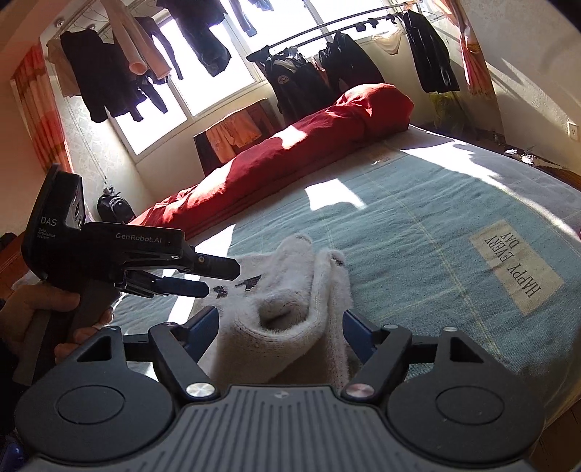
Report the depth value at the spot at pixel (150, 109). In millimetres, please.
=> 2287 mm.
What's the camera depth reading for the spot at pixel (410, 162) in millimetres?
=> 629 mm.
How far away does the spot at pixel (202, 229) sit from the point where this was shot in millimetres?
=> 1011 mm.
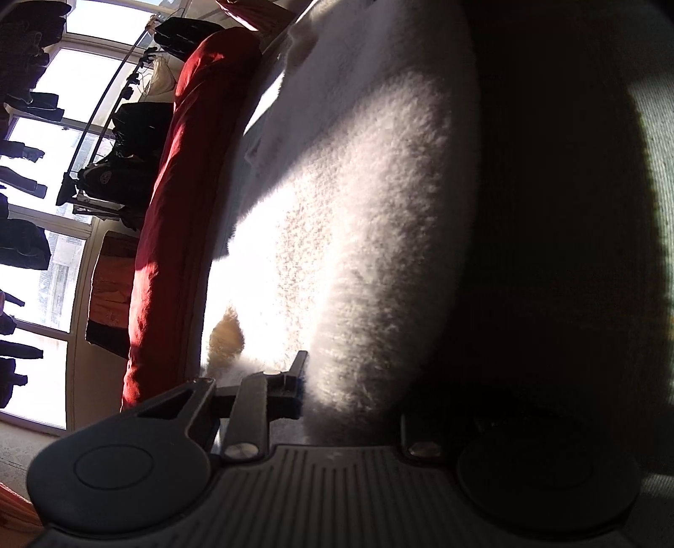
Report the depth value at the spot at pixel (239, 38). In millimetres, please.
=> 673 mm.
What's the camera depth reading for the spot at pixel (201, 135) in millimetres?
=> 635 mm.
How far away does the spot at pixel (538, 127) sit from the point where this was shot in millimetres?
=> 94 mm.
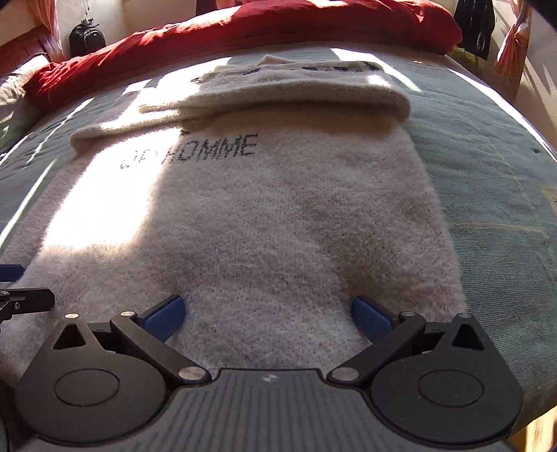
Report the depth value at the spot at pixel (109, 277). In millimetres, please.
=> 161 mm.
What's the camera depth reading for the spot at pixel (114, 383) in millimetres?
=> 47 mm.
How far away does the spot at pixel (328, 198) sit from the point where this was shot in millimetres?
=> 177 mm.
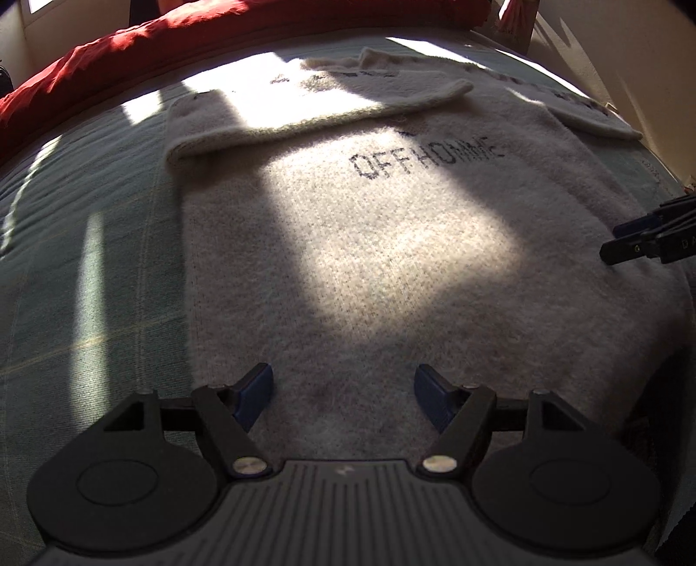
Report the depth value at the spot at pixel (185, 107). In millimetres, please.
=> 308 mm.
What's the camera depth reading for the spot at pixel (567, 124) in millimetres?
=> 339 mm.
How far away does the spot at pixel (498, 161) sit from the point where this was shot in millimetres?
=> 263 mm.
